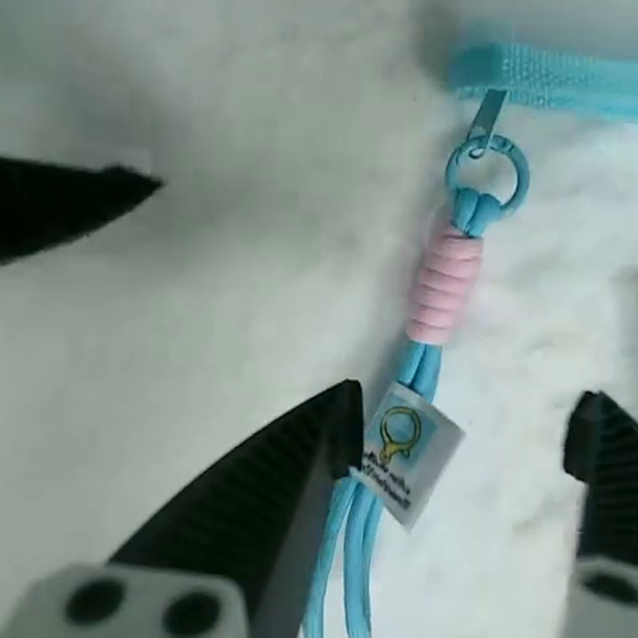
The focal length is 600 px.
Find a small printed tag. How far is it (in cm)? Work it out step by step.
Location: (412, 441)
Endpoints: (378, 495), (431, 406)
Size in pixels = √((431 − 378)² + (495 − 406)²) = 104 px
Physical size ≈ 2.7 cm
Depth = focal length × physical size / size in pixels = 600 × 2.7 / 104 = 15.6 cm
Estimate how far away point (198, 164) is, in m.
0.157
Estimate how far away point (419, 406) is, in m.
0.157
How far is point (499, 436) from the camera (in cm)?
18.3
